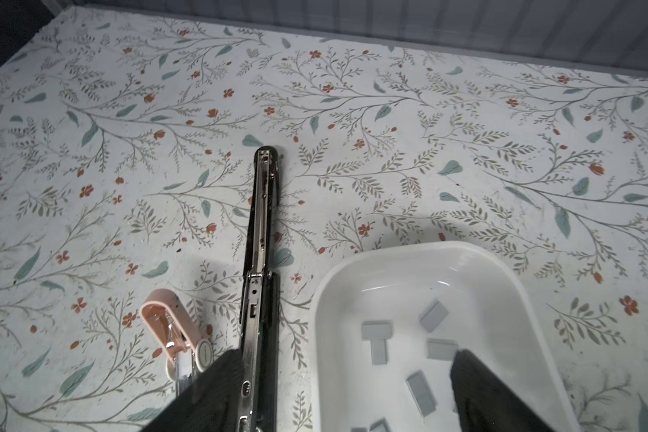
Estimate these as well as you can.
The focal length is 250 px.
Prompt: So, the staples at [419, 392] or the white tray at [394, 254], which would you say is farther from the gripper's fingertips?
Response: the staples

Prompt: Name the horizontal side of the stapler at [260, 250], as seen in the picture, where the gripper is.
Response: right

Prompt: To be placed on the staples at [419, 392], does the stapler at [260, 250] have to go down or up in the frame?
Response: down

